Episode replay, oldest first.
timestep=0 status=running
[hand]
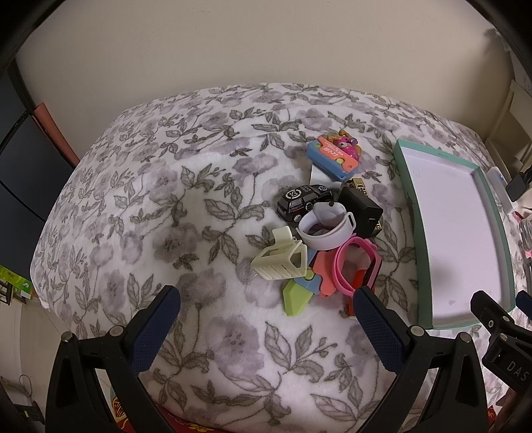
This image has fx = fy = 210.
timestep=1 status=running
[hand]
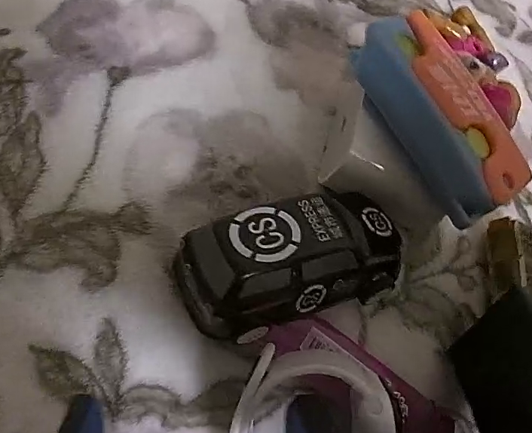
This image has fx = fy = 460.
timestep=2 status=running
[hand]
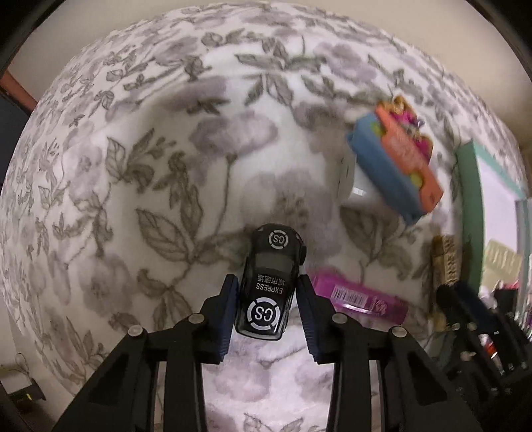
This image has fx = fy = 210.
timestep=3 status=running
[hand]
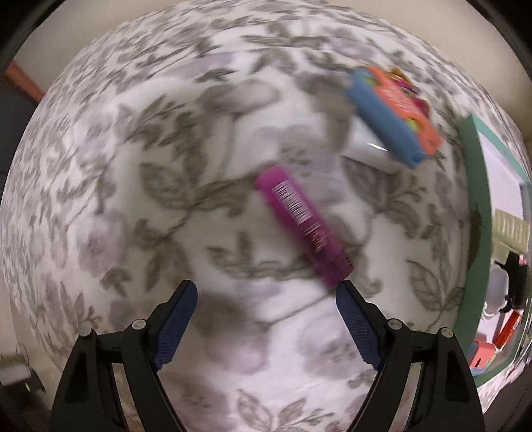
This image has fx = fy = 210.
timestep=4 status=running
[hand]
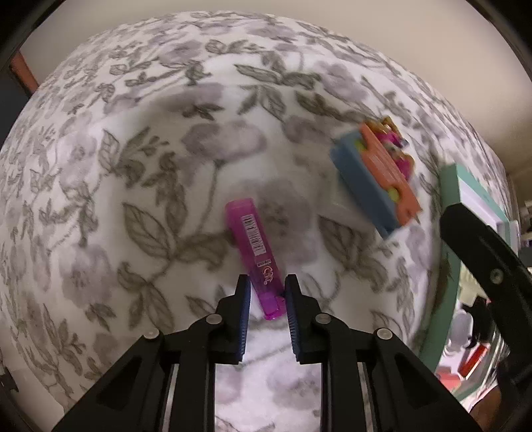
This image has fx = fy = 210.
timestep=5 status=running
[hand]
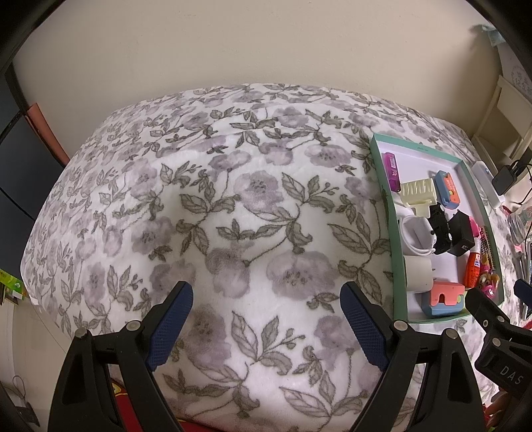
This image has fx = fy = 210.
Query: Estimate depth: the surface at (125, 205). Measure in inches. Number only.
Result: 11.4
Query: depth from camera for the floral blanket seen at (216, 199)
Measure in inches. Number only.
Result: 10.8
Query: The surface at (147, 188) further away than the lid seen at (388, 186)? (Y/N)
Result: Y.
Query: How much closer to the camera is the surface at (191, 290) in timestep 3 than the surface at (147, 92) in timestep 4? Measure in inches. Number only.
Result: 1.5
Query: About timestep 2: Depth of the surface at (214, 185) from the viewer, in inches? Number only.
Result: 5.4
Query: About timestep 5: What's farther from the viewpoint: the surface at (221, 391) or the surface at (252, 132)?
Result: surface at (252, 132)
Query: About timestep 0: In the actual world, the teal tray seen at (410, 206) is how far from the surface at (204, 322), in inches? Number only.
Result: 11.9
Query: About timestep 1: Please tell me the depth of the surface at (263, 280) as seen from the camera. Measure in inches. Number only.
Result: 4.6
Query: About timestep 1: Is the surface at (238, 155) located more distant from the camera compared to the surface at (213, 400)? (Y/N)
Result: Y.
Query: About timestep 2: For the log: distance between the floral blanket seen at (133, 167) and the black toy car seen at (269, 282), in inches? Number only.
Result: 5.7
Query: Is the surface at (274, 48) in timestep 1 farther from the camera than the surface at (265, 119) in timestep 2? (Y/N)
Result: Y.
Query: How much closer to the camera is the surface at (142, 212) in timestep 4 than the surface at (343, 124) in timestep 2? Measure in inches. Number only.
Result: 0.9
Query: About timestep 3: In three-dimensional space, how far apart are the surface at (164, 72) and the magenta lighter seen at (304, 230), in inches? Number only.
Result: 8.1
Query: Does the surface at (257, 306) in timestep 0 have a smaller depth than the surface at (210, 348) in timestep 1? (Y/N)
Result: N.
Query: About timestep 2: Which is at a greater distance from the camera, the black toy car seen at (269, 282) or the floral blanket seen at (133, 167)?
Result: floral blanket
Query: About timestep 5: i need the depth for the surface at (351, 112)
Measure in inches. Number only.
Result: 14.1
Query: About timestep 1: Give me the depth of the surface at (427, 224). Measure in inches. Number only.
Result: 6.4
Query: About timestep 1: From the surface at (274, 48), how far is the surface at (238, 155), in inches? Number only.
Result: 2.1
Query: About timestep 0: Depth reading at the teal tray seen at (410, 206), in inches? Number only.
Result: 9.1
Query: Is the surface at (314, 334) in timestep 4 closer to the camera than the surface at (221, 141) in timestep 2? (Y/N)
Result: Y.
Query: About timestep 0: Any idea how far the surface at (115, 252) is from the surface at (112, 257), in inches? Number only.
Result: 0.4
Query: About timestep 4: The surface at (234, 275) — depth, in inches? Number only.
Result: 4.7
